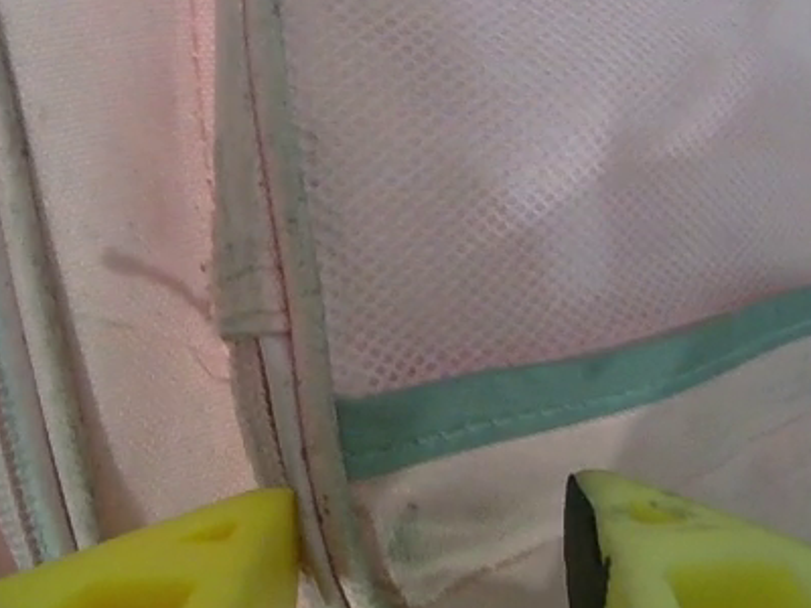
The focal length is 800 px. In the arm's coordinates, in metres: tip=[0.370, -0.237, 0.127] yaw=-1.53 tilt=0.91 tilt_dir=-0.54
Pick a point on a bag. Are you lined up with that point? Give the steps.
Bag: pixel (406, 128)
Spot straight below the gripper: (423, 515)
Gap right in the picture: about -0.004 m
Gap up in the picture: about 0.049 m
Picture right, in the arm's axes = (cos(yaw), sin(yaw)) = (cos(-1.53), sin(-1.53)) = (0.041, -0.999)
Picture up, in the arm's axes = (-sin(yaw), cos(yaw)) = (0.999, 0.041)
Move = gap right * picture right + gap up * picture up = -0.004 * (0.041, -0.999) + 0.049 * (0.999, 0.041) = (0.049, 0.006) m
Target = tip + move = (0.370, -0.237) + (0.049, 0.006) = (0.419, -0.231) m
Distance to move = sqrt(0.049^2 + 0.006^2) = 0.049 m
Lined up (within 0.02 m)? 0.049 >= 0.02, so no
